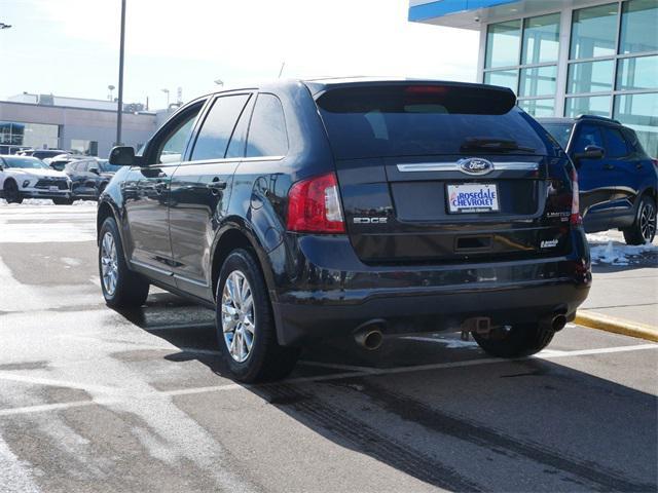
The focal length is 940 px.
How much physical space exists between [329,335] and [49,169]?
25821mm

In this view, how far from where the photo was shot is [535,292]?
17.3 ft

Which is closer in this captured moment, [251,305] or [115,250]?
[251,305]

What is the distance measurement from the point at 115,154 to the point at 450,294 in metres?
3.45

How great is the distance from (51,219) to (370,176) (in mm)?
15498

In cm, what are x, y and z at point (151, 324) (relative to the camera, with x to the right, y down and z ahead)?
(-143, 63, 760)

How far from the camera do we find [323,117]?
5242 mm

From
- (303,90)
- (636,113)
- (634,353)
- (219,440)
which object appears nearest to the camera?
(219,440)

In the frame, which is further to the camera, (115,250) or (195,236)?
(115,250)

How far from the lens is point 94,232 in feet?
52.8

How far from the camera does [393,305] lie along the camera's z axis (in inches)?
194

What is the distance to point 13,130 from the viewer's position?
76062 millimetres

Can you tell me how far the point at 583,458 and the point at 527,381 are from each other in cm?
148

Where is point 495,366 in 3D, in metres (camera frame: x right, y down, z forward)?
(1.09, 0.79, 6.20)

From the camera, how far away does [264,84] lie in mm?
5969

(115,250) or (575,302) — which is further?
(115,250)

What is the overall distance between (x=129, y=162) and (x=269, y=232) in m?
2.64

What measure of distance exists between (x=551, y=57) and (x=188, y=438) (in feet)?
67.5

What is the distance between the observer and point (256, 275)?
534 centimetres

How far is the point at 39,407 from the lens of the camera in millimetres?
5055

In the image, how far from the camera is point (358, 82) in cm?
537

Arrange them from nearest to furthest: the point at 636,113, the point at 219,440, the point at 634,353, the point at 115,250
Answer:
1. the point at 219,440
2. the point at 634,353
3. the point at 115,250
4. the point at 636,113

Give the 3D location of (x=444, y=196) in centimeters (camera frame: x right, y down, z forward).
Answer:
(63, -27, 511)
